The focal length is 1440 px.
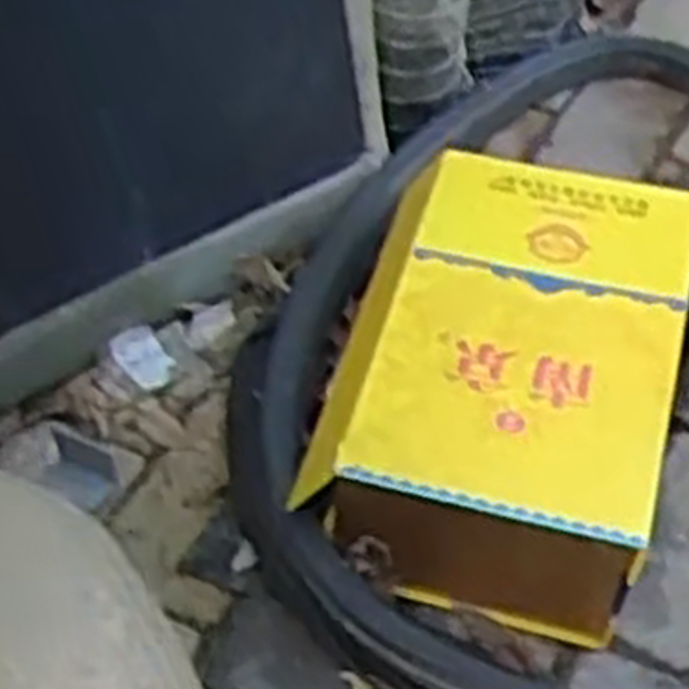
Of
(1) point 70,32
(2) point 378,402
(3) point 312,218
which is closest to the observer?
(2) point 378,402

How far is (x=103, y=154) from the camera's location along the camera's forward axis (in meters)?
1.031

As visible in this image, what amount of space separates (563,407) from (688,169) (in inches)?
16.62

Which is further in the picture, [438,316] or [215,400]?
[215,400]

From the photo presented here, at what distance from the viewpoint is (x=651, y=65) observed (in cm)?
129.1

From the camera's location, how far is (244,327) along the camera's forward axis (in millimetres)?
1070

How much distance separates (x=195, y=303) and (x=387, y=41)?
0.838 feet

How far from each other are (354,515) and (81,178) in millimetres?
329

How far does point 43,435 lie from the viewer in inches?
38.51

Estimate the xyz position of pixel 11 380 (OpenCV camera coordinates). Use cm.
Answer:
(-22.2, 2.4, 97.3)

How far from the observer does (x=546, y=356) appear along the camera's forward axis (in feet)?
2.908

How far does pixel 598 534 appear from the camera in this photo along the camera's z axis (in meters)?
0.806

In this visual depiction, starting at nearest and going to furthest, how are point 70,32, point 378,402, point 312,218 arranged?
point 378,402 → point 70,32 → point 312,218

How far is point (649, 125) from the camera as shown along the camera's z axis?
1.264 metres

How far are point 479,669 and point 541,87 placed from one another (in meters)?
0.604

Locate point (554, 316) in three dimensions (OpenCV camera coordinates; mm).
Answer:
(133, -18, 912)

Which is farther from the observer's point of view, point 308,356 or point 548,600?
point 308,356

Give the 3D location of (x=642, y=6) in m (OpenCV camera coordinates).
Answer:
(0.287, -0.326, 1.388)

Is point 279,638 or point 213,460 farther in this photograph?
point 213,460

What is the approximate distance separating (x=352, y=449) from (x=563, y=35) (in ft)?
2.009

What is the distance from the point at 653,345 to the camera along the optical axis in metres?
0.895

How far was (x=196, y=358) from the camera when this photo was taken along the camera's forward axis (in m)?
1.037

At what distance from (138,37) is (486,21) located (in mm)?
384
